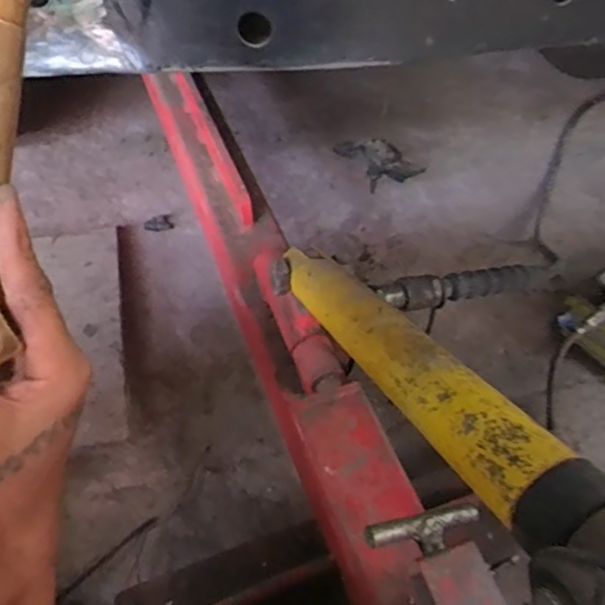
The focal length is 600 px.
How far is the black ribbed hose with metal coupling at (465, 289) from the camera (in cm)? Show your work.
Endpoints: (377, 294), (557, 274)
Physical size ≈ 18.6 cm
Apparent size = √((557 - 377)² + (294 - 274)²) = 181 px
Depth = focal length × physical size / apparent size = 600 × 18.6 / 181 = 61.7 cm
